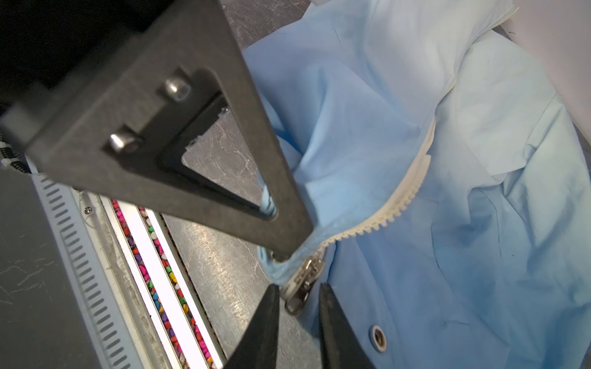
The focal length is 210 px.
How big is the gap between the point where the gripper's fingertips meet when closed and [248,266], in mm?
232

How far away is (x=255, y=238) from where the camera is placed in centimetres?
7.2

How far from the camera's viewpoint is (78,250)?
29.0 cm

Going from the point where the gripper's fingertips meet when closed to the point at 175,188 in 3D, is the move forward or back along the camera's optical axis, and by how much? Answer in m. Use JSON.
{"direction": "back", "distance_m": 0.032}

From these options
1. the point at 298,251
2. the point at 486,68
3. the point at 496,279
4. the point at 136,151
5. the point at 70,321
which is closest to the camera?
the point at 136,151

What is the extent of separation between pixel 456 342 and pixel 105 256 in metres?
0.442

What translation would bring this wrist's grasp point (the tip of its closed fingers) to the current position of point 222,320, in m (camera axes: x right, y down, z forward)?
(-0.104, 0.135, 0.194)

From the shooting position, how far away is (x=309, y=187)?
0.083m

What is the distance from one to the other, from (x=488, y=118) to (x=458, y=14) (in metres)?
0.145

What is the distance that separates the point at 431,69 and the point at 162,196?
0.350 m

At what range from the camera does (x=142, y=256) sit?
0.297 m

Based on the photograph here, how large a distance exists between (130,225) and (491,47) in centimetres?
60.1

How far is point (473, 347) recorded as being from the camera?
210 millimetres

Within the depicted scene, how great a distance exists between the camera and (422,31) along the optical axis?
28.2 centimetres

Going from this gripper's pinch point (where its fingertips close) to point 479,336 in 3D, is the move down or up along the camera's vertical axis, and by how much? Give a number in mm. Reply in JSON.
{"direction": "down", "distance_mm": 104}

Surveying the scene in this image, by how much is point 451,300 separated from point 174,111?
31.2 centimetres

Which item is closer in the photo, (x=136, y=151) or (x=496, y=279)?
(x=136, y=151)

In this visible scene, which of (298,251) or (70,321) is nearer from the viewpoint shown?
(298,251)

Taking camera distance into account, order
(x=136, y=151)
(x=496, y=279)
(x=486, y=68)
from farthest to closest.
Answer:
(x=486, y=68)
(x=496, y=279)
(x=136, y=151)

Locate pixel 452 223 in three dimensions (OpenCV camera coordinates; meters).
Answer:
(0.223, 0.061, 0.299)

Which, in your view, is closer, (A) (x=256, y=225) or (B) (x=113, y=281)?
(A) (x=256, y=225)

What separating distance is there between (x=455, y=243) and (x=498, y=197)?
101 millimetres

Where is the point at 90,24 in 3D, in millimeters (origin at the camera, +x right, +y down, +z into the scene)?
(-49, -34, 49)

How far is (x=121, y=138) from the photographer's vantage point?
5.5 cm

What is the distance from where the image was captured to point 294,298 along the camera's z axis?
84 millimetres

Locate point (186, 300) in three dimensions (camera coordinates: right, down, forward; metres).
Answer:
(-0.159, 0.162, 0.293)

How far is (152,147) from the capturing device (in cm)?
6.7
